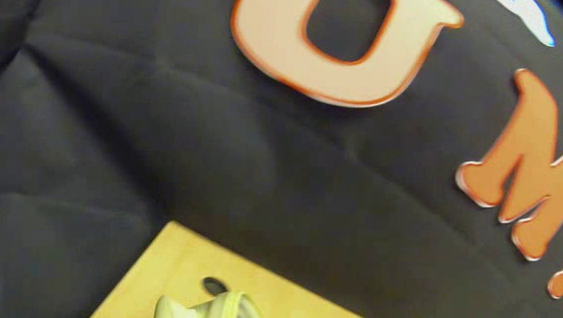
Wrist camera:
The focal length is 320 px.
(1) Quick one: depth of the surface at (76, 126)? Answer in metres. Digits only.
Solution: 0.535
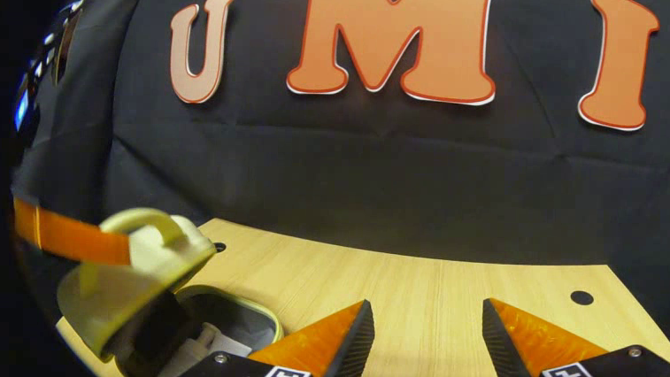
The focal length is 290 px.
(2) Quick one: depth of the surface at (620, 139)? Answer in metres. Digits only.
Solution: 0.287
